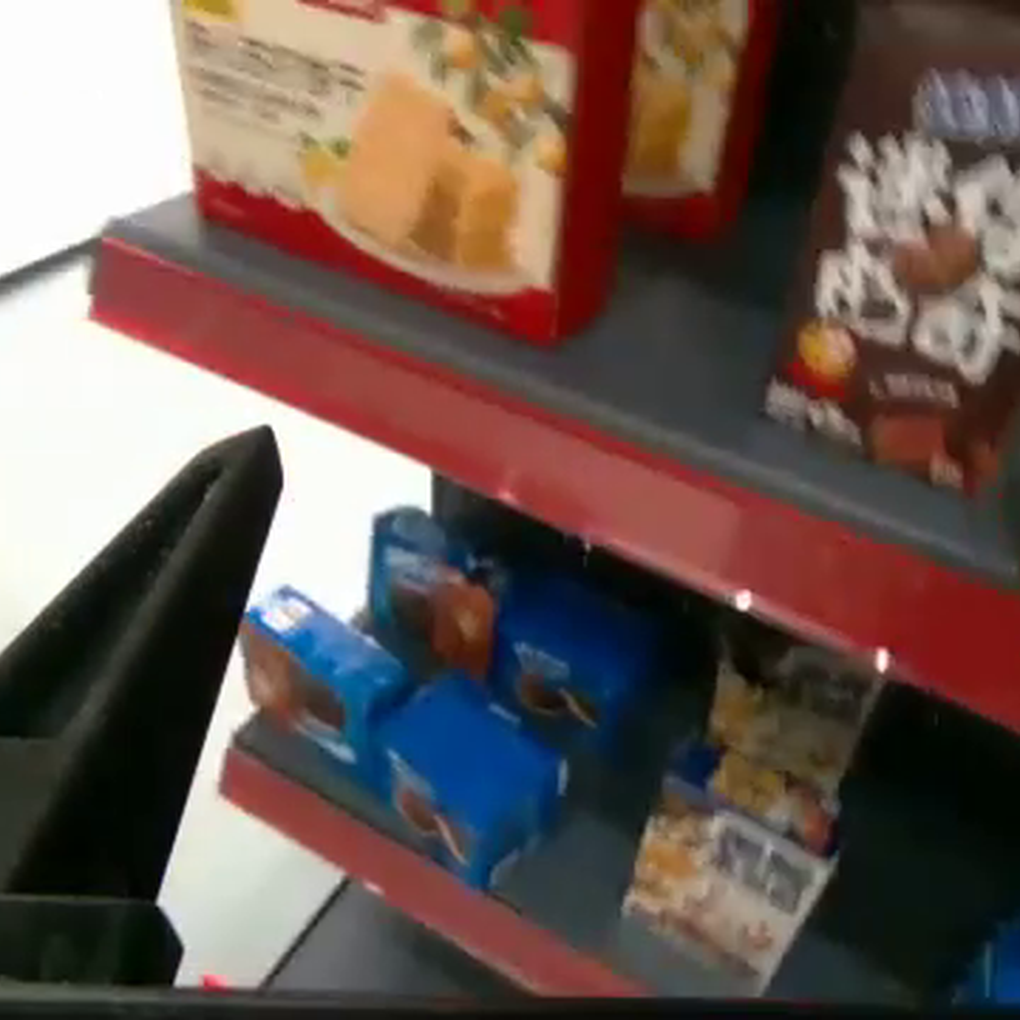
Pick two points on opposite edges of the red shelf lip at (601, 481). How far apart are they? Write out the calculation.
Physical size ≈ 4.0 cm
Edges: (578, 534), (620, 441)
Size in pixels = √((620 − 578)² + (534 − 441)²) = 102 px
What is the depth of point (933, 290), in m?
0.31
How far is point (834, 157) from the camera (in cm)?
30.1
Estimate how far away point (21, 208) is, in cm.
206.7
